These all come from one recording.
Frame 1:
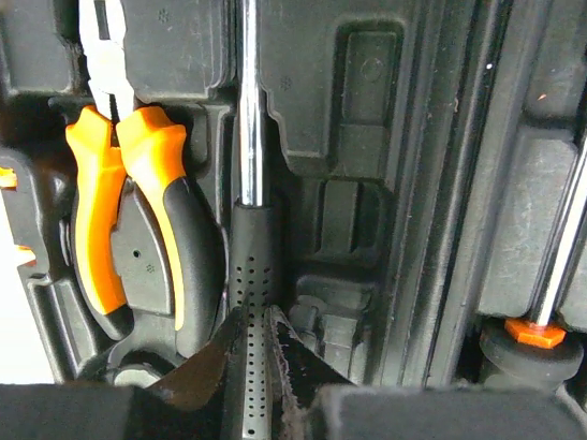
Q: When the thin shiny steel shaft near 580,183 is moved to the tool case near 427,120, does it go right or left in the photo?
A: left
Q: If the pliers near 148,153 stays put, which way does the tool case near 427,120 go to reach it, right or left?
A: left
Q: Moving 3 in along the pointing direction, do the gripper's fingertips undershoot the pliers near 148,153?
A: No.
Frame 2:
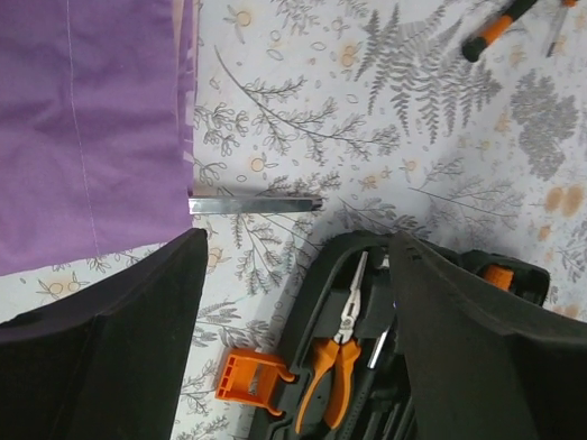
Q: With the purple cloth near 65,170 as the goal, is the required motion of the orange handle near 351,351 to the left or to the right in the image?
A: left
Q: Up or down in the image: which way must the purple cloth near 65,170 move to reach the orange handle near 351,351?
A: down
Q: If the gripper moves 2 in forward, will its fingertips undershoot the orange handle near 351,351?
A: No.
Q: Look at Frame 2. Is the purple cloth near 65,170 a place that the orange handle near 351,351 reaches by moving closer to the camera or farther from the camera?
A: closer
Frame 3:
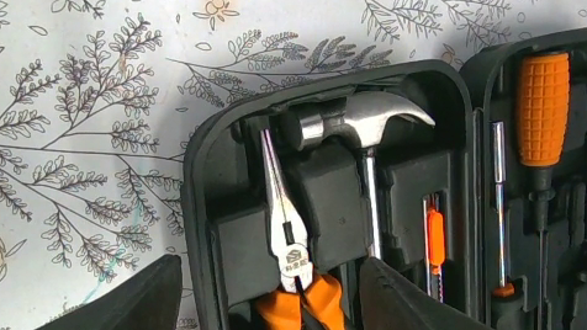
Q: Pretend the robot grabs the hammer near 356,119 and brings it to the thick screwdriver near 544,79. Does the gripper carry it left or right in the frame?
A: right
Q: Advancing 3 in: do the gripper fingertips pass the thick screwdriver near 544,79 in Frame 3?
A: No.
